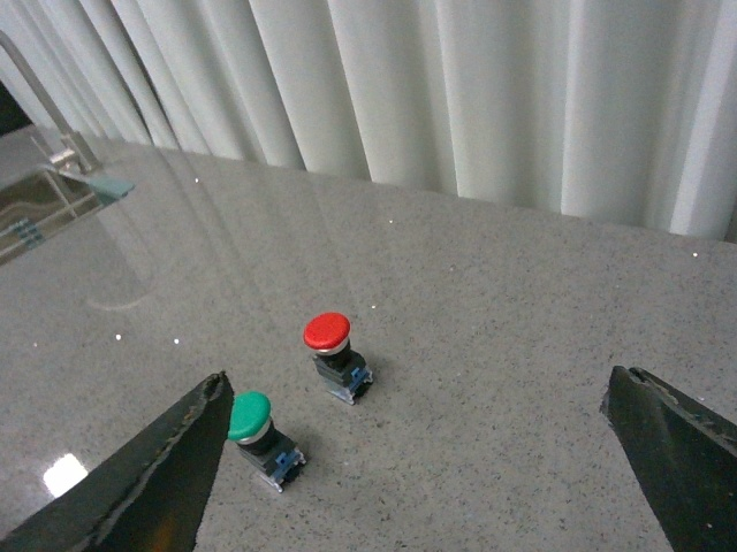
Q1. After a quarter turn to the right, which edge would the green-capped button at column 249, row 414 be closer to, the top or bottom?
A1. Top

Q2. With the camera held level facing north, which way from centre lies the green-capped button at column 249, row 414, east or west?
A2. West

